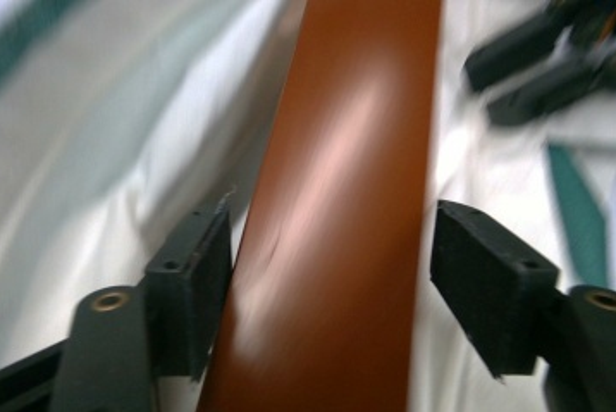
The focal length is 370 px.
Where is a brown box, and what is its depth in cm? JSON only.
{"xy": [343, 214], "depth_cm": 8.3}
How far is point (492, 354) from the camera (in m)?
0.07
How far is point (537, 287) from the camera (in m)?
0.06
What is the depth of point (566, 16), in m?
0.16
